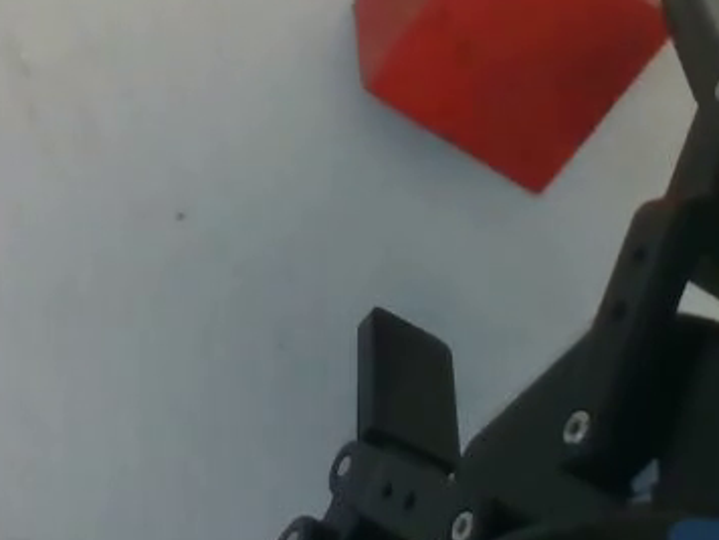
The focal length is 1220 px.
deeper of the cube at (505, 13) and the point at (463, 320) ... the point at (463, 320)
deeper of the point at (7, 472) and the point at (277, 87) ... the point at (7, 472)
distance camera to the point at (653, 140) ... 332 mm
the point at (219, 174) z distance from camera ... 332 mm
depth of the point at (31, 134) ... 323 mm
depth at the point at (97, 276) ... 348 mm
